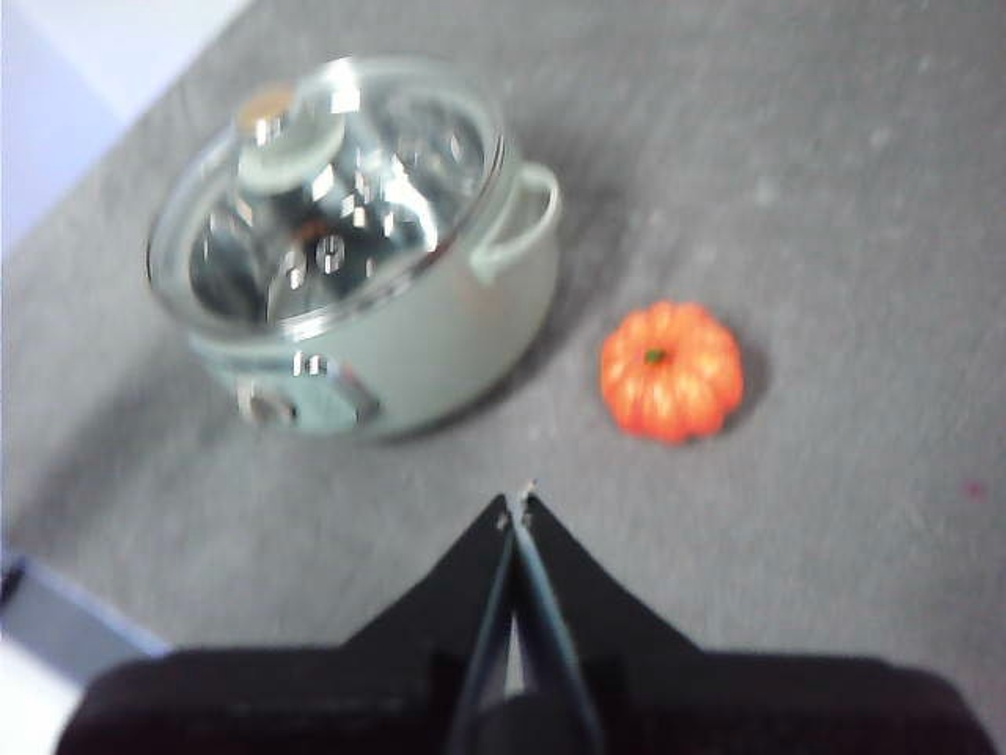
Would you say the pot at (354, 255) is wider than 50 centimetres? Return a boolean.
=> False
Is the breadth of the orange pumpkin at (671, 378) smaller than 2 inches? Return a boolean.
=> False
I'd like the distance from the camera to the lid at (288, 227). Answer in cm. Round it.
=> Approx. 53 centimetres
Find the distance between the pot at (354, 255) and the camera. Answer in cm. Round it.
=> Approx. 54 centimetres
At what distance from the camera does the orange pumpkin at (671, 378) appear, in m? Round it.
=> Approx. 0.38 metres
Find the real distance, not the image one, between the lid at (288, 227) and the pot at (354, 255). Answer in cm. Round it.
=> Approx. 5 centimetres
